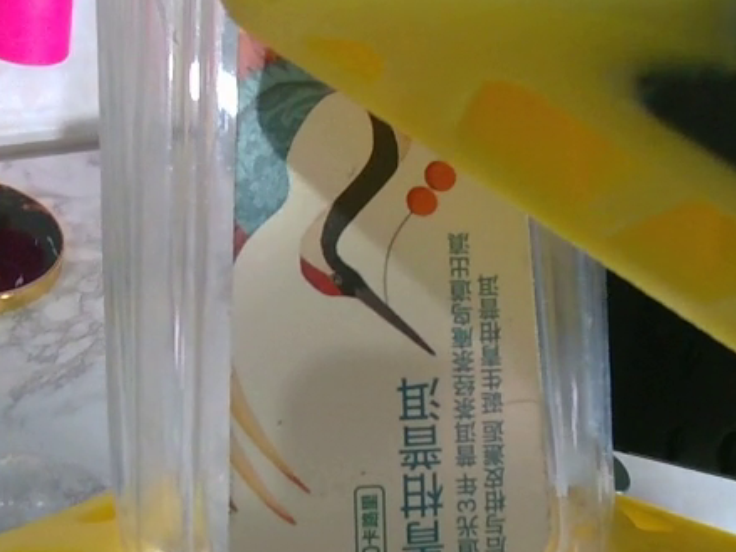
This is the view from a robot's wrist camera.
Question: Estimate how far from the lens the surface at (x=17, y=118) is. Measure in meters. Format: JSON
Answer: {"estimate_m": 0.672}

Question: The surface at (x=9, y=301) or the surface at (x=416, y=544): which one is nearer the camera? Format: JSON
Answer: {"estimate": "surface at (x=416, y=544)"}

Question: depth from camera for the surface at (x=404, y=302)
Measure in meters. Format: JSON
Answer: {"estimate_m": 0.072}

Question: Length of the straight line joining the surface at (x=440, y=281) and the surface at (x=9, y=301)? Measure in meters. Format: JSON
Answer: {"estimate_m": 0.536}

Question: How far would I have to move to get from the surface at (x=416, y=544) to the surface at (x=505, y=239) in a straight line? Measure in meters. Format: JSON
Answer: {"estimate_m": 0.035}

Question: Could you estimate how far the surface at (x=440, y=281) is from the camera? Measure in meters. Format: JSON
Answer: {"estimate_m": 0.073}

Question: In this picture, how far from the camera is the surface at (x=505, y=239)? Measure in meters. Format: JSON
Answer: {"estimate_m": 0.074}

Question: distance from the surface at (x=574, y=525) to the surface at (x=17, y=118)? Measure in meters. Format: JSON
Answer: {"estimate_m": 0.733}

